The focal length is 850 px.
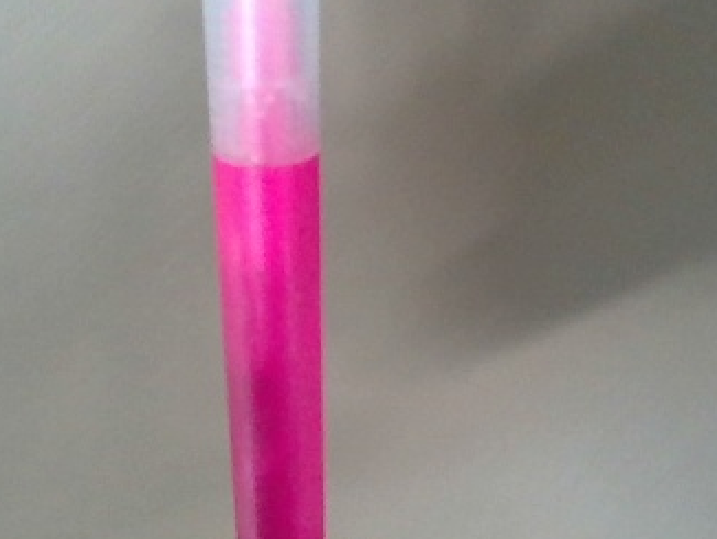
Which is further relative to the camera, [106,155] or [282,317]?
[106,155]

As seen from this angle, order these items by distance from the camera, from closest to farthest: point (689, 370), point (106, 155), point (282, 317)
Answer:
point (282, 317) → point (106, 155) → point (689, 370)

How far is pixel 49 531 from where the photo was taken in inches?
11.11

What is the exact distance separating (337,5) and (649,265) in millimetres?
98

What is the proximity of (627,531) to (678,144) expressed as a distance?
13.1cm

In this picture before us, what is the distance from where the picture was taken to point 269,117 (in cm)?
10.6

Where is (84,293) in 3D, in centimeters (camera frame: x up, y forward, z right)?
(-0.7, 22.7, -7.4)

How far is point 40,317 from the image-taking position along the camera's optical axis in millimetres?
233

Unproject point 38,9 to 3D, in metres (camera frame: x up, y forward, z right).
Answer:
(0.057, 0.186, -0.070)

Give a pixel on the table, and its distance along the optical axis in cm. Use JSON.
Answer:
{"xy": [691, 489], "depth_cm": 25.1}

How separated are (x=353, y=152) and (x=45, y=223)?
82 millimetres

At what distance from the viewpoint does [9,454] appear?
0.263 meters

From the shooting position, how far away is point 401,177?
202mm

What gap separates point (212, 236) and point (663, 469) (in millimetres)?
146

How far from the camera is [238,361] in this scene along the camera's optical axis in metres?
0.123

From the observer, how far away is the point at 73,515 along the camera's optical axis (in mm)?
277

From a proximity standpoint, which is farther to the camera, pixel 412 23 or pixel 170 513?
pixel 170 513

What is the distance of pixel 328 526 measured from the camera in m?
0.272
